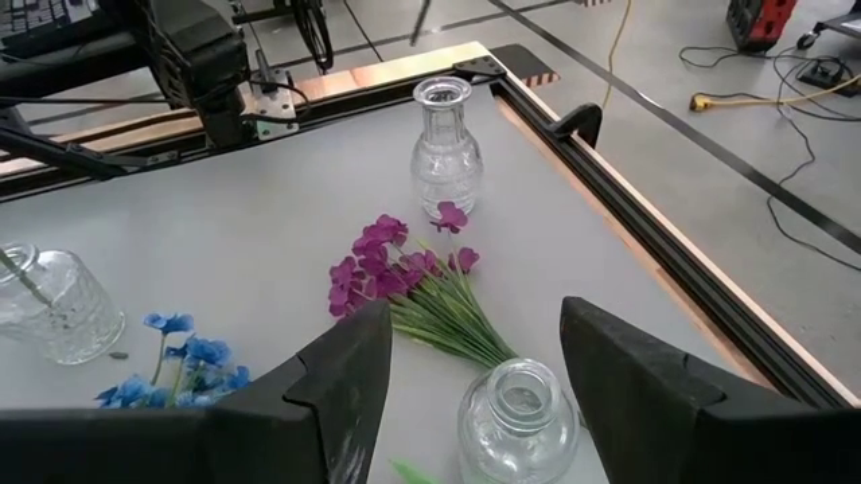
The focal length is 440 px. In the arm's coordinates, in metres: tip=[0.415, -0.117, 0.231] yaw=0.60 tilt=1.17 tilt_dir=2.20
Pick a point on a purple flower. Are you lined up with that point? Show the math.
Purple flower: pixel (392, 270)
Where the gripper would land, going straight down: below the image
Error right in the image ~ -0.065 m
Error up in the image ~ 0.207 m
Image right, in the arm's axes = (cos(yaw), sin(yaw)) = (cos(0.60), sin(0.60)) = (0.825, 0.565)
Image up, in the arm's axes = (-sin(yaw), cos(yaw)) = (-0.565, 0.825)
Move = error right * image right + error up * image up = -0.065 * (0.825, 0.565) + 0.207 * (-0.565, 0.825) = (-0.171, 0.134) m
Goal = tip + move = (0.415, -0.117) + (-0.171, 0.134) = (0.244, 0.017) m
Length of the move = sqrt((-0.171)**2 + 0.134**2) = 0.217 m
Lined up (within 0.02 m)? 0.217 >= 0.02, so no
